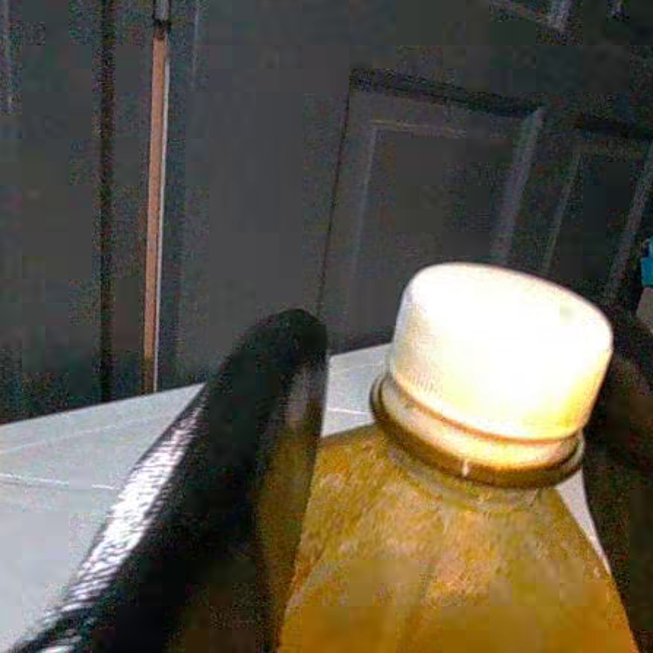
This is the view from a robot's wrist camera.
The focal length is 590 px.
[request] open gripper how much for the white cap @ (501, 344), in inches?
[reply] 1.1 inches
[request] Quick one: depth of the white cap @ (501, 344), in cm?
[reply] 7.0 centimeters
